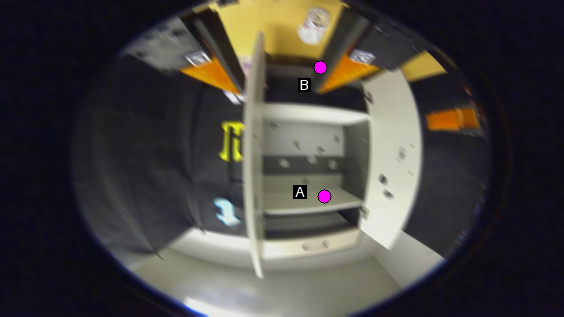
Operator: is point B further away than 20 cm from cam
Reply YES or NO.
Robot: NO.
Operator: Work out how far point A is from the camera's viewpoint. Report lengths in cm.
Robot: Approximately 67.8 cm.
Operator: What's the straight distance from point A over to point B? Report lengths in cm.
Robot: Approximately 69.1 cm.
